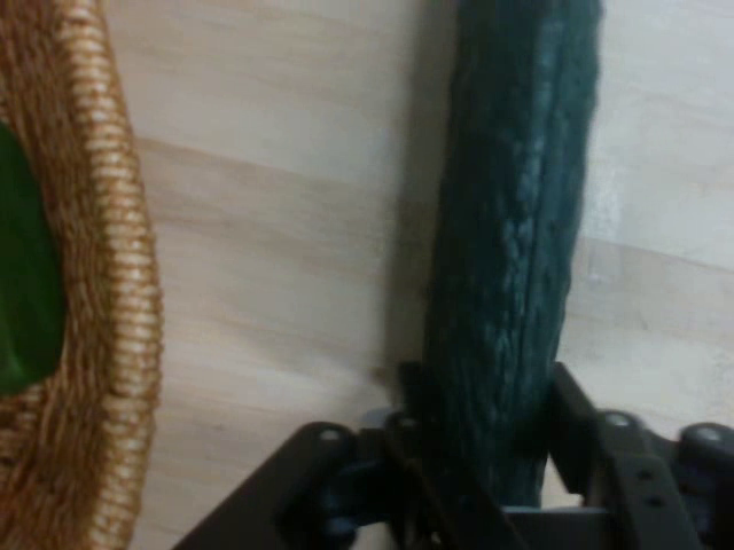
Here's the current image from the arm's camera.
So how far away from us is the cucumber located at (515, 229) in this picture?
15.5cm or so.
So how far away from us is the board located at (287, 229) in this picture?
21.2cm or so.
So how far away from us is point (521, 123) in this picture?
15.4cm or so.
So how far away from us is point (157, 279) in this picture?
13.8cm or so.
So how far away from us is point (681, 352) in this picture?
21.9cm or so.
So how far away from us is point (158, 220) in this picture?
21.0cm or so.
Which is at less depth: point (241, 346) or point (638, 435)?
It's point (638, 435).
